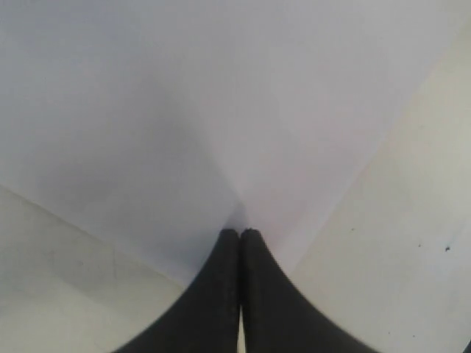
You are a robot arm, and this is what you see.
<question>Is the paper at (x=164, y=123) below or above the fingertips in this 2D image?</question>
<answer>In the 2D image, the paper at (x=164, y=123) is above the fingertips.</answer>
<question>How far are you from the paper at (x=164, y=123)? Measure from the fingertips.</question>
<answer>It's 5.0 centimeters.</answer>
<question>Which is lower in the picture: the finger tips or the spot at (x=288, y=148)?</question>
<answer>In the picture, the finger tips appear lower than the spot at (x=288, y=148).</answer>
